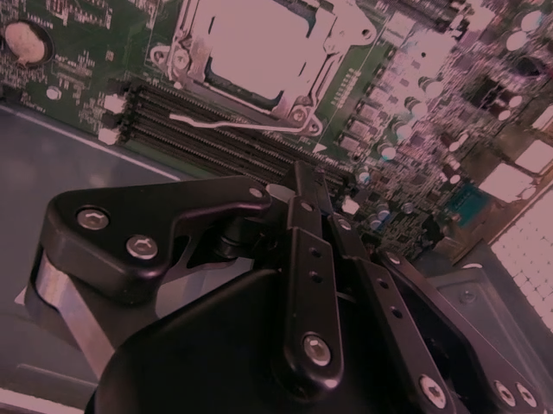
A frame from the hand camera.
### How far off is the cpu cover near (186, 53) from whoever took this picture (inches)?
~6.9 inches

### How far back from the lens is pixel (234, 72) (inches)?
~7.0 inches

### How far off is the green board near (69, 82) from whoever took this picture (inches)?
~7.6 inches

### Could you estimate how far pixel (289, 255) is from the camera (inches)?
~3.5 inches

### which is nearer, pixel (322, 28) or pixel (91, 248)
pixel (91, 248)

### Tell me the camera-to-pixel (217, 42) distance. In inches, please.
~6.7 inches

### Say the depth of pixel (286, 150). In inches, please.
~8.1 inches

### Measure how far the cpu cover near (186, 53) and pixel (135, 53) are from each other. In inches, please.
~1.2 inches

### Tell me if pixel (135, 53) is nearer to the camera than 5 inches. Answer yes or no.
no

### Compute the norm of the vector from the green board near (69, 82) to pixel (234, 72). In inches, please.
~3.9 inches

